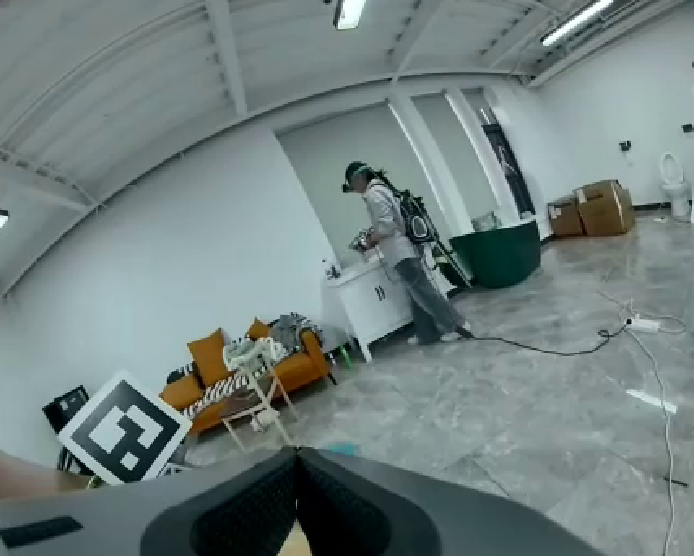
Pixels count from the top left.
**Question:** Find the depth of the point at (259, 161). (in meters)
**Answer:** about 2.447 meters

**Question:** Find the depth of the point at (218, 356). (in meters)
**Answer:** about 2.015 meters

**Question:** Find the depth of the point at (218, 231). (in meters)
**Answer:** about 2.289 meters

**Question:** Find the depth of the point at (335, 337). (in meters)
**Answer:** about 2.555 meters

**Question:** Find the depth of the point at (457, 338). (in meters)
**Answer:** about 1.914 meters

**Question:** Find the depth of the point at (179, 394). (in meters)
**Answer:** about 1.662 meters

